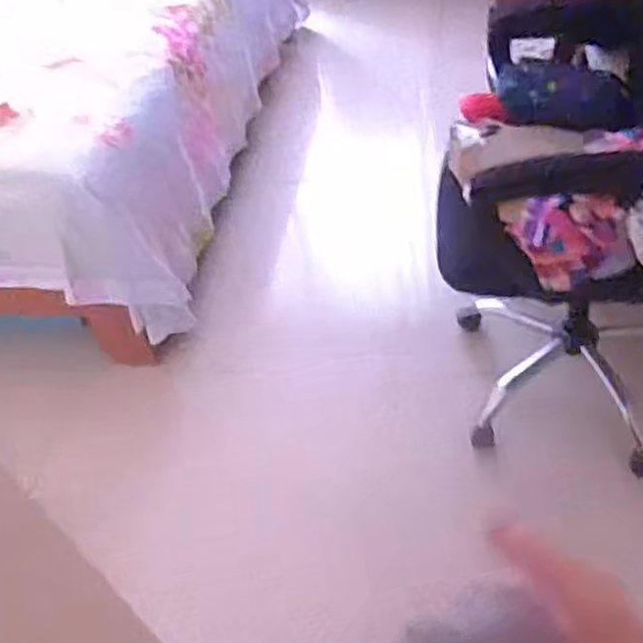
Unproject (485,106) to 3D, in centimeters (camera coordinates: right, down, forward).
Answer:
(31.6, -40.4, 142.8)

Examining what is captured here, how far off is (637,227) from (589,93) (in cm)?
36.1

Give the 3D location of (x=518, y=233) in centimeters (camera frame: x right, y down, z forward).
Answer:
(32.7, -14.4, 122.2)

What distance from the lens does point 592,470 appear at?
1542mm

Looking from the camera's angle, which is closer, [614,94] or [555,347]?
[614,94]

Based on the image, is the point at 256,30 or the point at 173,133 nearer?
the point at 173,133

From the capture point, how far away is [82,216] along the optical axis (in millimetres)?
1779

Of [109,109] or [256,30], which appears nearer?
[109,109]

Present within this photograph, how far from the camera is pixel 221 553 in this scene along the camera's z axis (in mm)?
2291

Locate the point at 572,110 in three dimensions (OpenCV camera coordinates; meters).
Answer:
(0.457, -0.379, 1.339)

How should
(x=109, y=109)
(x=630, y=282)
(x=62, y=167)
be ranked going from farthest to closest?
(x=109, y=109) → (x=62, y=167) → (x=630, y=282)

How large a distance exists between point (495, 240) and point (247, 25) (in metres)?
1.522

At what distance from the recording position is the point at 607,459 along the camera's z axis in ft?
5.016

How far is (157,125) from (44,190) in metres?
0.337

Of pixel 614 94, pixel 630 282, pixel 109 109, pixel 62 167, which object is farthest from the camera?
pixel 109 109

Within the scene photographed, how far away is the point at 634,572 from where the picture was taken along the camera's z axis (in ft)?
4.798

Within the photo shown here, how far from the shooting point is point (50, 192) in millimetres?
1729

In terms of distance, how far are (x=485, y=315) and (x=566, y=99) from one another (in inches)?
23.65

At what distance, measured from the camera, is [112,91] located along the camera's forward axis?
201.9cm

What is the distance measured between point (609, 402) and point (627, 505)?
0.223m

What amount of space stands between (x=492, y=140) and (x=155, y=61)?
3.523 feet

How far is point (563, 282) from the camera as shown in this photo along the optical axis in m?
1.187

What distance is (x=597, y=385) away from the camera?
1.551 metres
